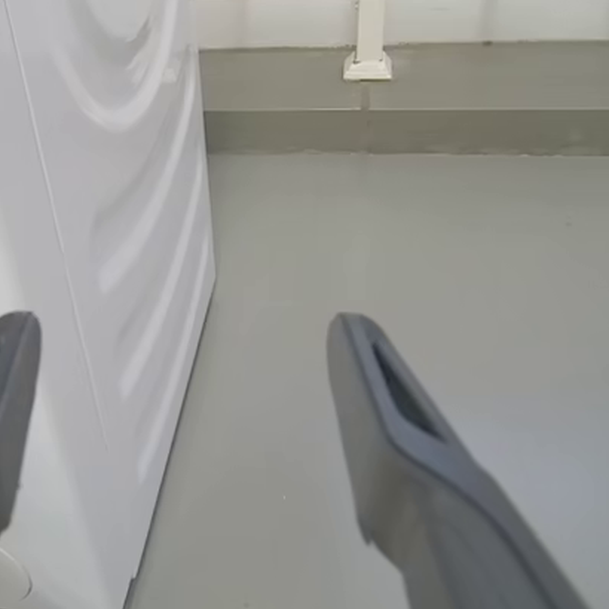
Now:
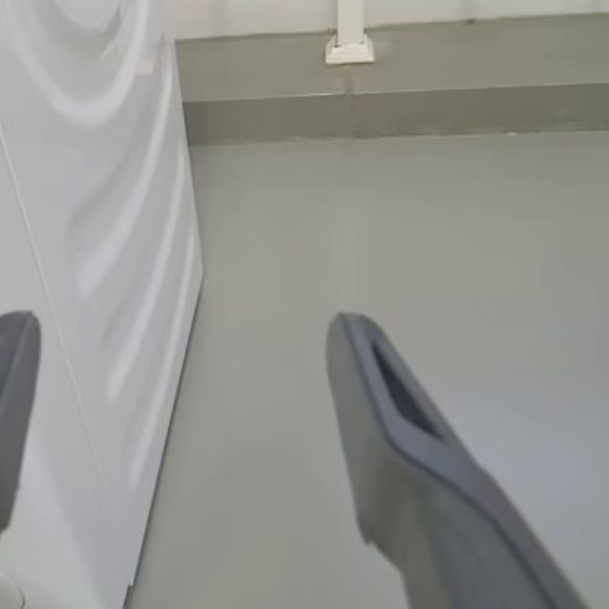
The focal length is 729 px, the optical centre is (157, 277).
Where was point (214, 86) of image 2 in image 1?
[234, 96]
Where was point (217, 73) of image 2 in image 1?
[237, 83]
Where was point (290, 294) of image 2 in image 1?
[300, 304]
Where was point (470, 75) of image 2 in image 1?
[486, 96]
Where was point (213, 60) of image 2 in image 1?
[233, 70]
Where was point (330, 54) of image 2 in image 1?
[348, 69]
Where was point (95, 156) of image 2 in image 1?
[120, 160]
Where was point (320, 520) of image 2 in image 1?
[320, 524]
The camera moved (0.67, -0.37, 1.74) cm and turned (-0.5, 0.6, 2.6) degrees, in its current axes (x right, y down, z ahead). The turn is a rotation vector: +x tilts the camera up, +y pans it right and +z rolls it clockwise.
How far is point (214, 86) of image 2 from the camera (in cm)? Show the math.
In image 1: (234, 96)
Lens distortion: small
Corrected for the turn = (234, 96) rotated by (0.5, -0.6, -2.6) degrees = (218, 86)
Disparity in x = 218 - 214 = 4 px, too small to triangulate
Estimated depth ~ 116.7 cm
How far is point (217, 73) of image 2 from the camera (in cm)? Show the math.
In image 1: (237, 83)
Lens distortion: small
Corrected for the turn = (237, 83) rotated by (0.5, -0.6, -2.6) degrees = (220, 73)
Disparity in x = 220 - 217 = 3 px, too small to triangulate
Estimated depth ~ 120.3 cm
